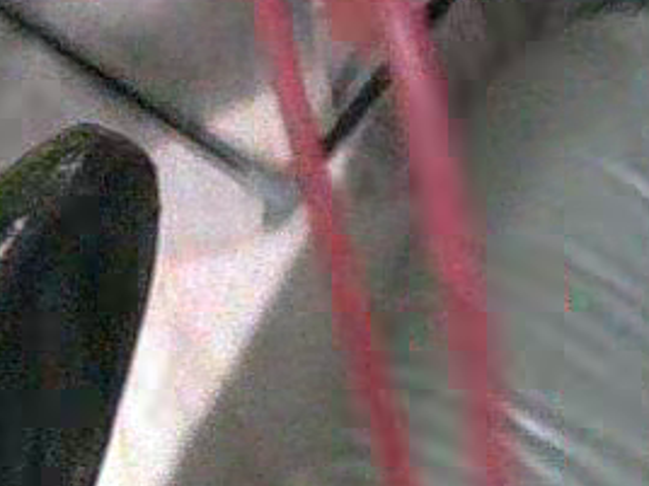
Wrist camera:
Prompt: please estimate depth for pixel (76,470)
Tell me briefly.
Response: The range from the camera to pixel (76,470) is 8.4 centimeters.

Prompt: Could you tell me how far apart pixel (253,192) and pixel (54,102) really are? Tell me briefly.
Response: Going straight from pixel (253,192) to pixel (54,102) covers 18.7 centimeters.

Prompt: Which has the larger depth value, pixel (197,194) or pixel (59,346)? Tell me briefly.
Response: Of pixel (197,194) and pixel (59,346), the one sitting further away is pixel (197,194).

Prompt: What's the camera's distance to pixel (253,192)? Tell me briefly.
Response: In this image, the depth of pixel (253,192) is roughly 89.7 centimeters.

